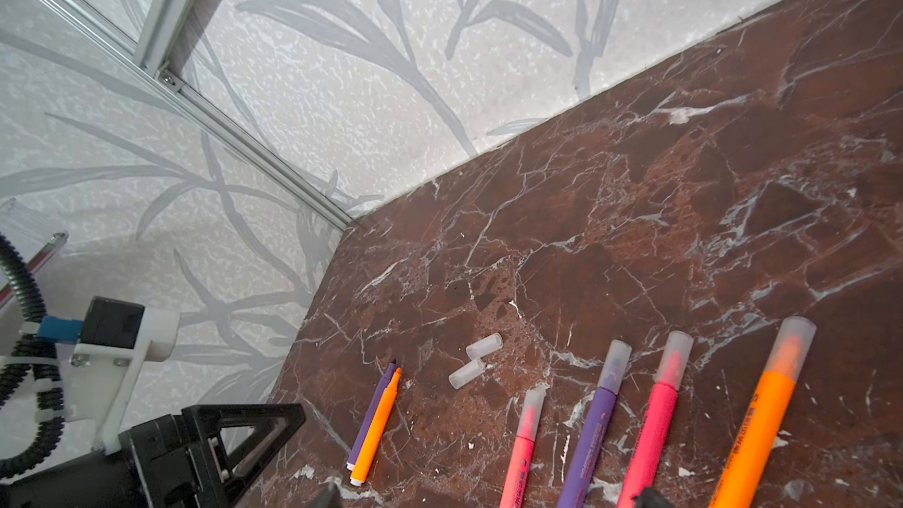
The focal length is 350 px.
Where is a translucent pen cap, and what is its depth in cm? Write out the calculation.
Location: (681, 341)
Opposite edges: (666, 383), (683, 332)
Size in the image = √((683 - 666)² + (383 - 332)²) = 54 px
True size ≈ 3.6 cm
Distance from the camera = focal length × true size / size in the image = 350 × 3.6 / 54 = 23.3 cm
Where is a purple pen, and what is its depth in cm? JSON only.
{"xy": [601, 406], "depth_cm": 25.5}
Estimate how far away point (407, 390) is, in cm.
41.0
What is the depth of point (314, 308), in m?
0.688
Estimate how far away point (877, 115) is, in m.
0.245
